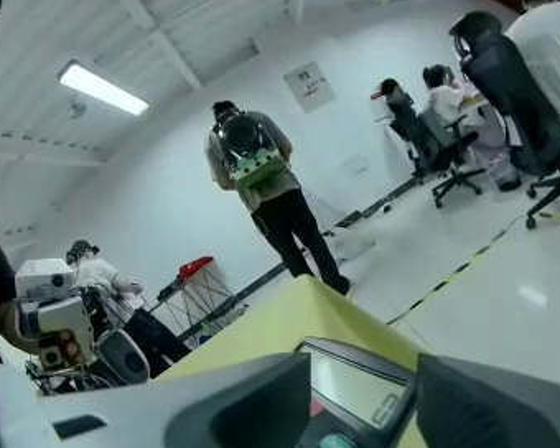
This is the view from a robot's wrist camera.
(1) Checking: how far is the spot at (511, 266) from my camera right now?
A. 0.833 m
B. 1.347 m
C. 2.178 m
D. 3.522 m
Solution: A. 0.833 m
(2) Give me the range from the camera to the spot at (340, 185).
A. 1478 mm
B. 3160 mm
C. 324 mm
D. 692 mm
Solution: B. 3160 mm
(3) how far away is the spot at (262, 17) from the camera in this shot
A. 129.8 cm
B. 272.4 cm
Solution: B. 272.4 cm
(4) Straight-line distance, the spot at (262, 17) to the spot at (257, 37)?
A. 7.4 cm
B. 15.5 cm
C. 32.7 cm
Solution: C. 32.7 cm
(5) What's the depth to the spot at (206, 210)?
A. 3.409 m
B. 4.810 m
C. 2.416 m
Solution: A. 3.409 m
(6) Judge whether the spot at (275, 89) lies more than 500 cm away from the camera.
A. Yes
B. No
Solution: B. No
